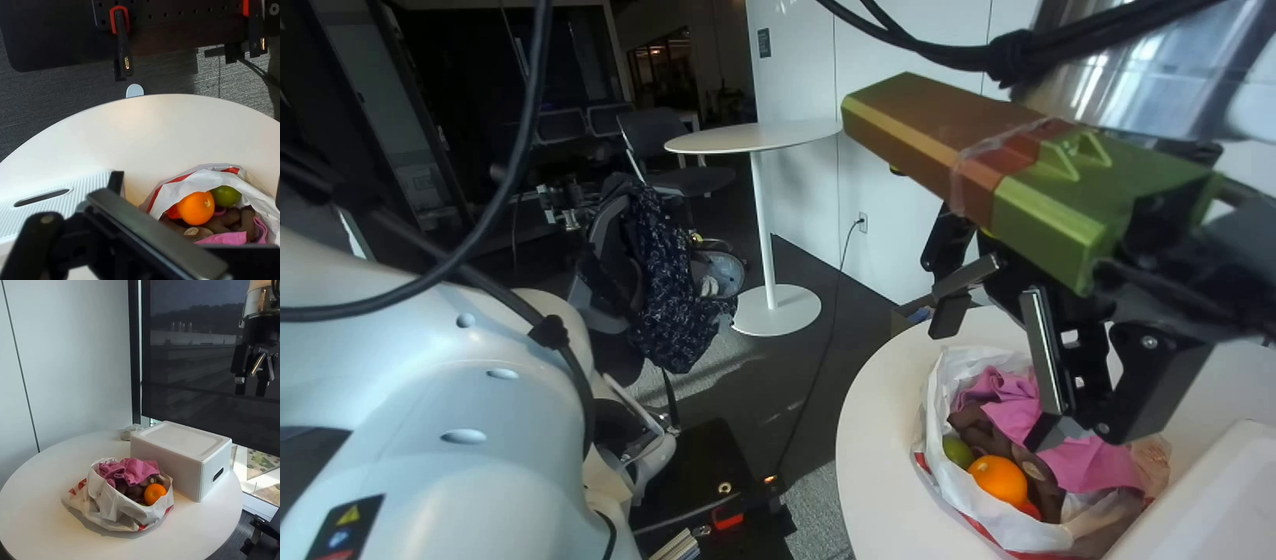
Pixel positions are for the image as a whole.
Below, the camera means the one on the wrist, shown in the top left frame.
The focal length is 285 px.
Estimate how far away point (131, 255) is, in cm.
9.2
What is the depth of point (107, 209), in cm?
10.7
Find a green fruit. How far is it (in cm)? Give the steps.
Location: (226, 196)
Endpoints: (222, 185), (232, 207)
Span in pixels = √((232 - 222)² + (207 - 185)²) = 24 px
Physical span ≈ 5.0 cm
Depth = focal length · physical span / span in pixels = 285 · 5.0 / 24 = 59.4 cm
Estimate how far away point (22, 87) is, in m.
1.276
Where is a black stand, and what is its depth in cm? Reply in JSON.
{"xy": [53, 39], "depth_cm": 49.3}
